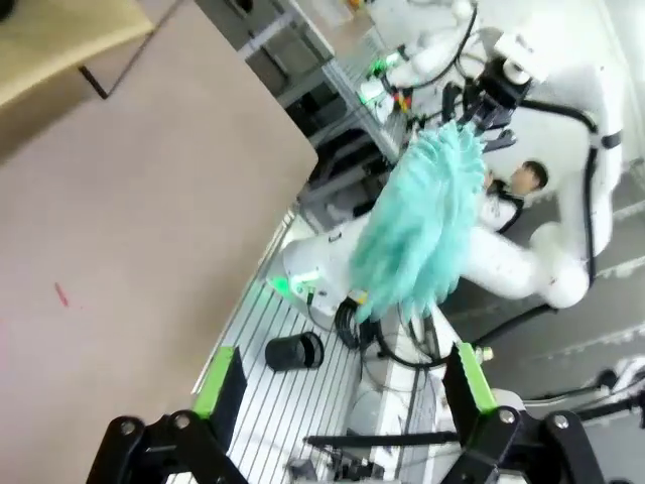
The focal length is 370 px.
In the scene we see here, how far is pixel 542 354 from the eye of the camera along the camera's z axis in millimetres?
2121

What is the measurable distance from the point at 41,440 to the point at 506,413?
437 mm

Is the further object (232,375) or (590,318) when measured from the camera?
(590,318)

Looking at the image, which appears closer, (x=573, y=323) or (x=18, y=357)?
(x=18, y=357)

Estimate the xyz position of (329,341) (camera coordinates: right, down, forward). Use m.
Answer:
(0.017, 0.241, 0.920)

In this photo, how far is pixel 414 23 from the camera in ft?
8.47

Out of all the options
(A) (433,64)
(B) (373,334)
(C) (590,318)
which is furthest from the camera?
(C) (590,318)

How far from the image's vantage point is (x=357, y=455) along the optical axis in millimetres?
769

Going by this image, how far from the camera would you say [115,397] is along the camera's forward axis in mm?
365

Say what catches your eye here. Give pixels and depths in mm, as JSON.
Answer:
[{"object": "shelf", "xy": [60, 35], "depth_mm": 263}]

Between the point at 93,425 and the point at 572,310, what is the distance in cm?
276.3

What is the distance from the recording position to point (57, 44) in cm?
26.0

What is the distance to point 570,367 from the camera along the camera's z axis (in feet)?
6.23

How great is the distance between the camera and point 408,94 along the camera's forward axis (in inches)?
78.05

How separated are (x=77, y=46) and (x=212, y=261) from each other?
367mm

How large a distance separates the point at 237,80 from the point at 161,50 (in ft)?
0.63

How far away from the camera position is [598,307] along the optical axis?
200.5cm

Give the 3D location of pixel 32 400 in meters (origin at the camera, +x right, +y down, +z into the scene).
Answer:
(-0.318, 0.168, 0.283)
